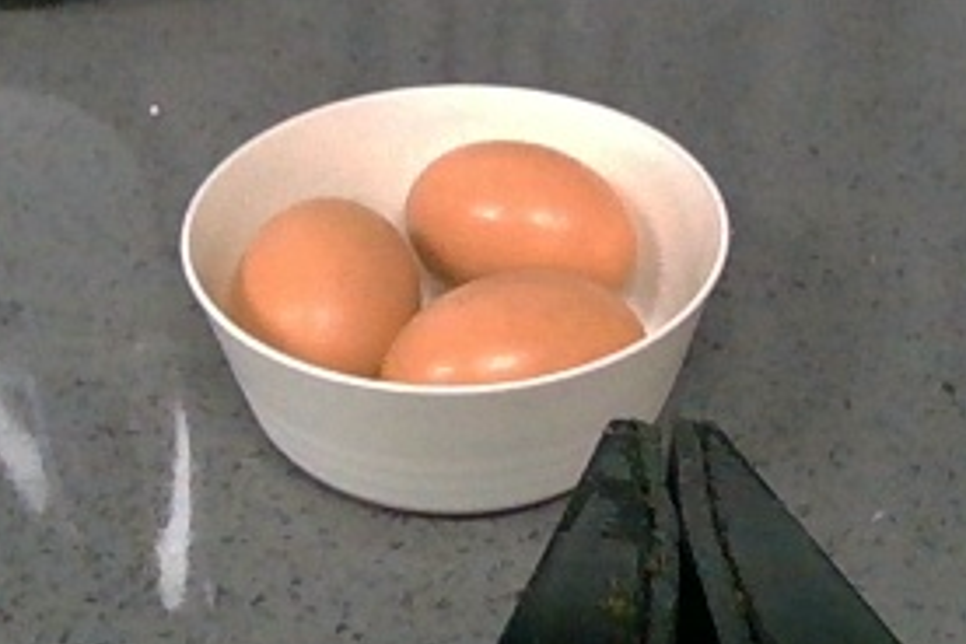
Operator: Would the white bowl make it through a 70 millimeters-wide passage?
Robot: No.
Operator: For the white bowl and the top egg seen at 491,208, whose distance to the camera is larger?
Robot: The top egg.
